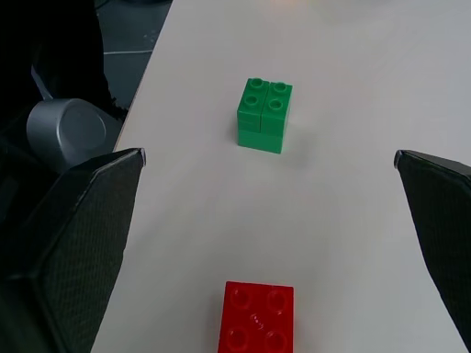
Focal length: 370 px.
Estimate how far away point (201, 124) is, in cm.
26.2
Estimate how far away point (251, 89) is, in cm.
23.3
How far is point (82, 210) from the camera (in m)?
0.064
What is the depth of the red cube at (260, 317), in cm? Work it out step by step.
Real span ≈ 3.0 cm
Endpoints: (221, 317), (293, 317)
Span in pixels = 293 − 221 = 72 px
Distance from the camera = focal length × real span ÷ span in pixels = 370 × 3.0 ÷ 72 = 15.4 cm
